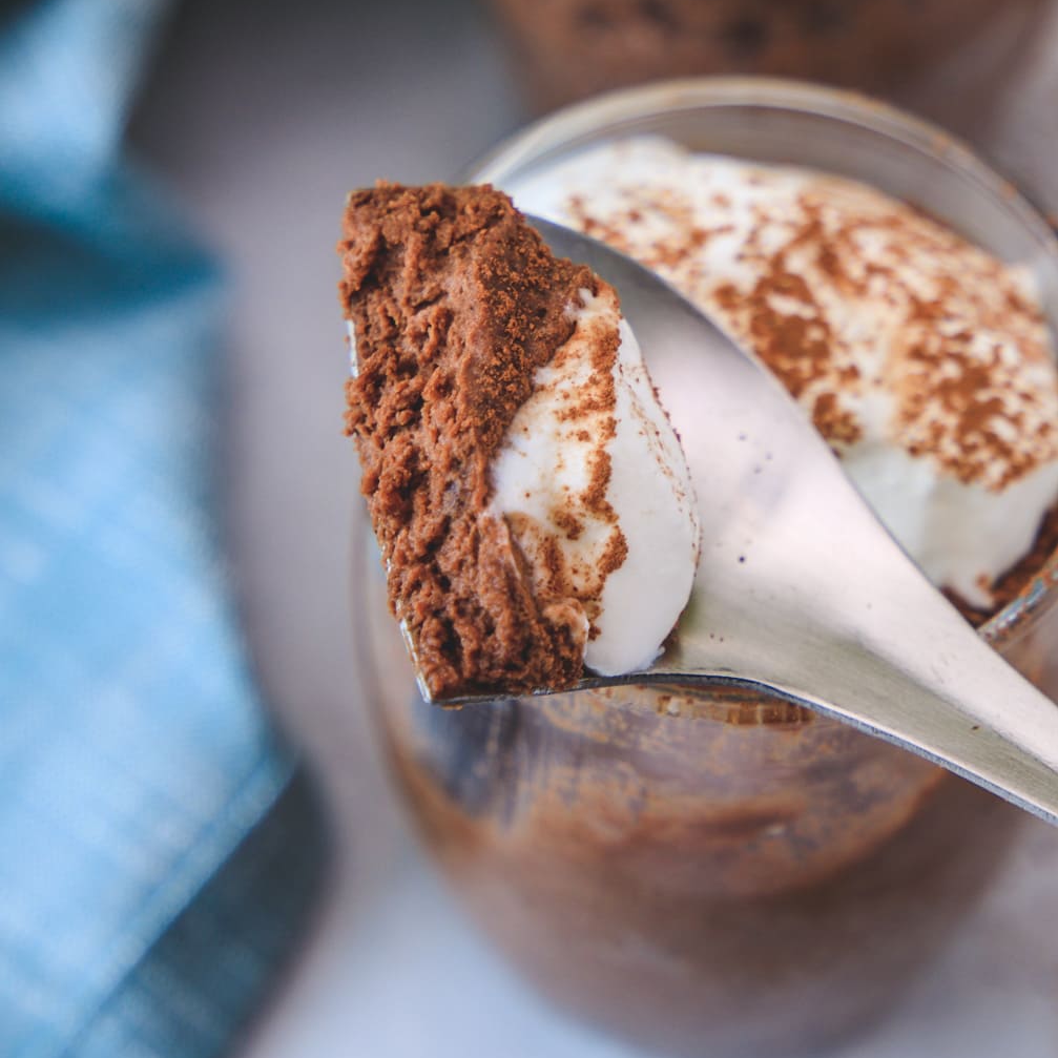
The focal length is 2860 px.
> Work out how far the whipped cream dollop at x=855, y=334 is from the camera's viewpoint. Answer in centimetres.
26.4
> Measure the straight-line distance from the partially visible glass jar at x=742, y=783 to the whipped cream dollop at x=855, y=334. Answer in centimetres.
4.3
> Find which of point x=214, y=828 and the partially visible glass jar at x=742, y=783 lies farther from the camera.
point x=214, y=828
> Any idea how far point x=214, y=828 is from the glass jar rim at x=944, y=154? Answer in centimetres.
10.5
